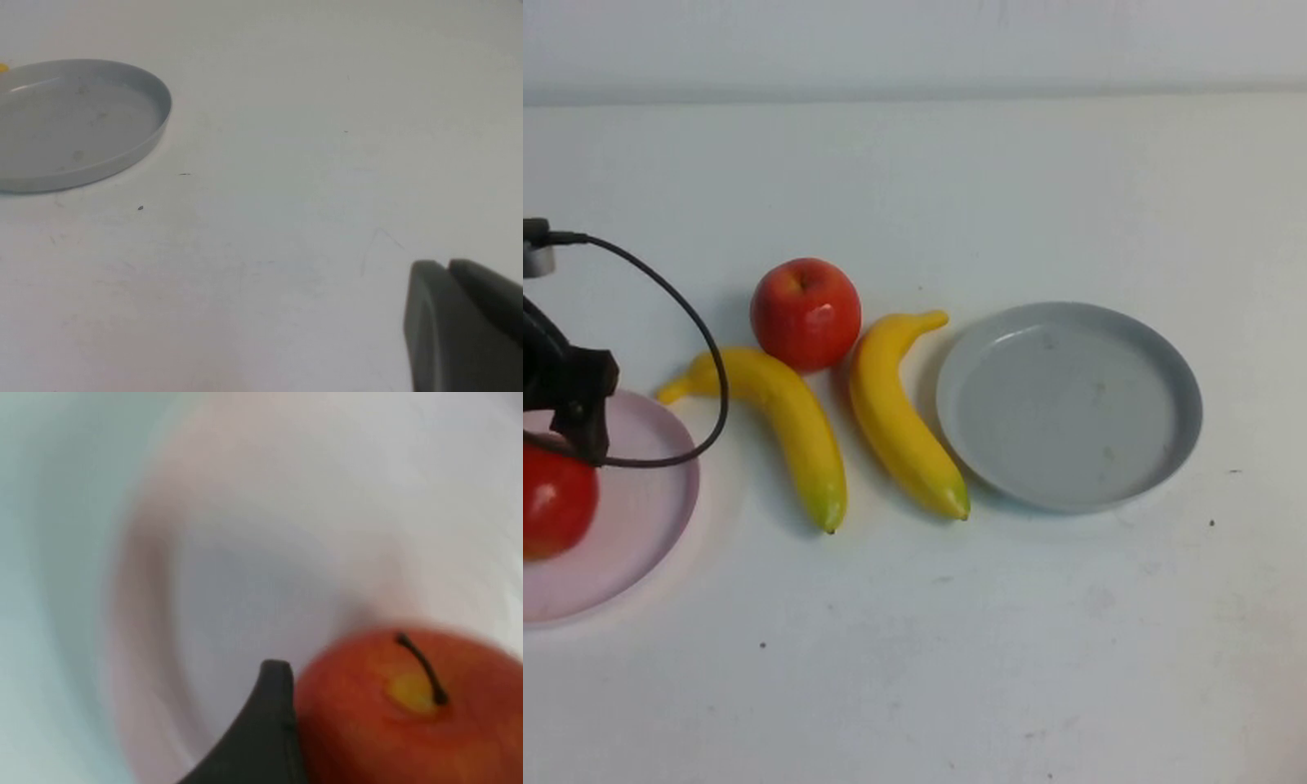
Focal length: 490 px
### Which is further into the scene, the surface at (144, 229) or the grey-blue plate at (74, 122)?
The grey-blue plate at (74, 122).

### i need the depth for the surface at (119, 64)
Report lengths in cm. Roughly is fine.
48 cm.

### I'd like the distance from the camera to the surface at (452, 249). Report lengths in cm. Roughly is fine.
34 cm.

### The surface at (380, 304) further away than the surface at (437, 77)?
No.

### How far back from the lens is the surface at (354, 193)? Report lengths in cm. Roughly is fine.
38 cm.

